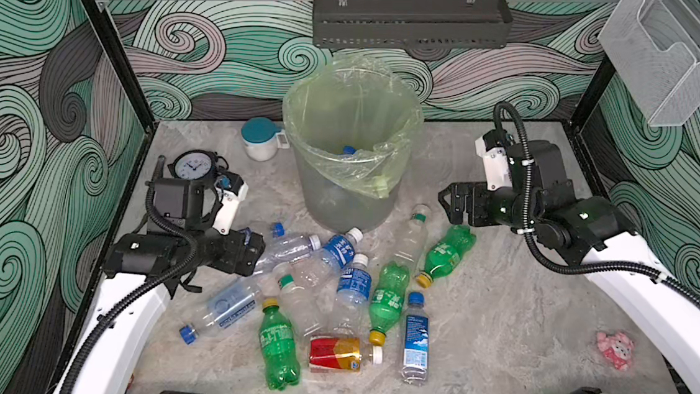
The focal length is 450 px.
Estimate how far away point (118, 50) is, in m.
1.075
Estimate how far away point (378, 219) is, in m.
1.021
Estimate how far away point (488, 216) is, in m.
0.686
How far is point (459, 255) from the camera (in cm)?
93.7
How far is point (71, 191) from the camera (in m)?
0.945
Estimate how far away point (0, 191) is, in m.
0.749
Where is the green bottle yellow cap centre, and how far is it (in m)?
(387, 299), 0.851 m
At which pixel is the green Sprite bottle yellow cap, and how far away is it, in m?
(277, 336), 0.808 m
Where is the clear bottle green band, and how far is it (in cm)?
(304, 313), 89.2 cm
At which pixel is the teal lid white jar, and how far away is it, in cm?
(262, 137), 110.3 cm
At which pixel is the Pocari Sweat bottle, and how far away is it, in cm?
(354, 287), 87.3 cm
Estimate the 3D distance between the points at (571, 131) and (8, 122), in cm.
130.2
